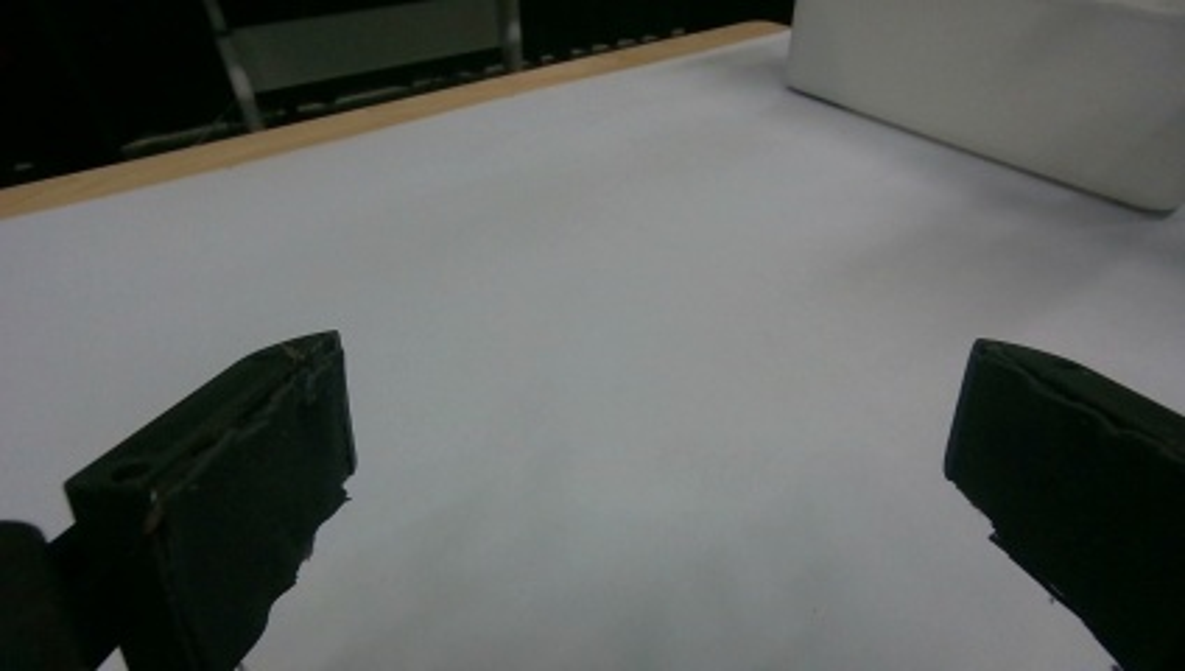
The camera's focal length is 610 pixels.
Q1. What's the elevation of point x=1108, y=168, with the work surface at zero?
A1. 20 mm

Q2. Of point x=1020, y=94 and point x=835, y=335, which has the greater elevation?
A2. point x=1020, y=94

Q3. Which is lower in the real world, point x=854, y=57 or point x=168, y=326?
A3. point x=168, y=326

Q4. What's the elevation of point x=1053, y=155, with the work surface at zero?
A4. 19 mm

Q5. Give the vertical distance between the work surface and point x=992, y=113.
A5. 30 mm

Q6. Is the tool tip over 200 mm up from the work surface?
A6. nope

